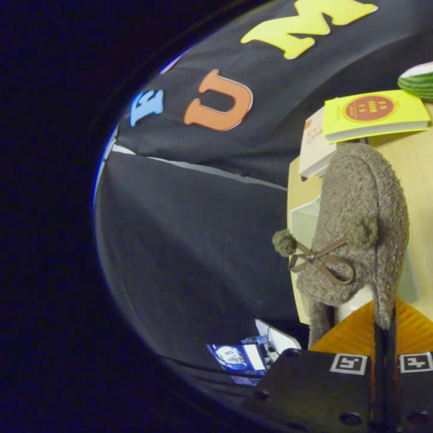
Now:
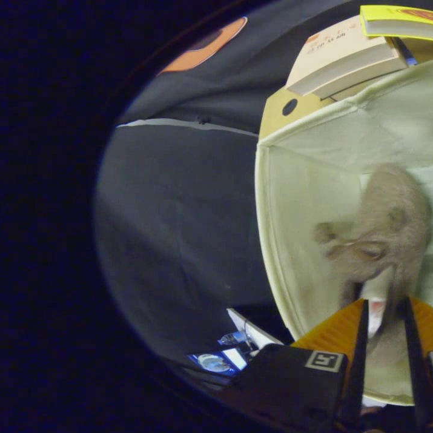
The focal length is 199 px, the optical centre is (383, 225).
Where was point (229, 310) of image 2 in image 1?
[256, 320]
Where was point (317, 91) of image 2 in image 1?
[316, 174]
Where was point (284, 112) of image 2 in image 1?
[301, 180]
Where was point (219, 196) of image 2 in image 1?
[257, 232]
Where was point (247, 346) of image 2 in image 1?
[265, 349]
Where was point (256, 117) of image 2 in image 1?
[284, 176]
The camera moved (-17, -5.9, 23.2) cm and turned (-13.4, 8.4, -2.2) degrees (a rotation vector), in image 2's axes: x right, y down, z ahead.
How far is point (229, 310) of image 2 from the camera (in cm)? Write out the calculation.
In image 1: (256, 320)
Lens distortion: too large to triangulate
Depth by eye ≈ 64.6 cm
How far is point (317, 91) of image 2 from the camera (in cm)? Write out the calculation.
In image 1: (316, 174)
Lens distortion: too large to triangulate
Depth by eye ≈ 23.5 cm
